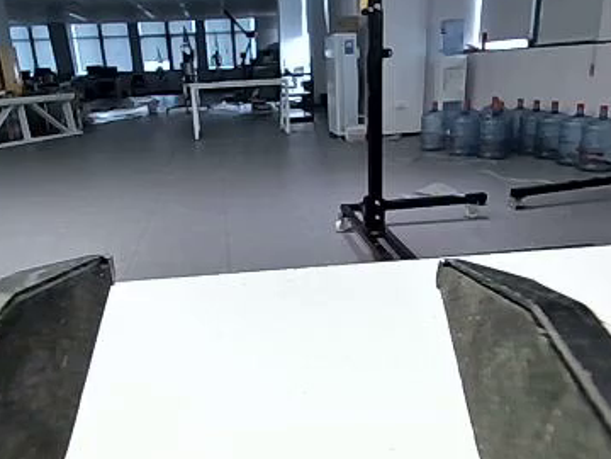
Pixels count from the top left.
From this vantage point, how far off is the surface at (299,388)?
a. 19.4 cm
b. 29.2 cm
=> b.
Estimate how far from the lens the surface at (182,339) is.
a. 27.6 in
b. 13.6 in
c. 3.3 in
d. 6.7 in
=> b.
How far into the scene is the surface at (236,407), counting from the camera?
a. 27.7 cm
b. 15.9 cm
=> a.
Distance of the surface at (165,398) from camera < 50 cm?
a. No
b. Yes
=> b.
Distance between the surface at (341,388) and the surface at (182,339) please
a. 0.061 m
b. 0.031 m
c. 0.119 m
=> c.
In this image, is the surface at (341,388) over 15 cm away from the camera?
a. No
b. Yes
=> b.
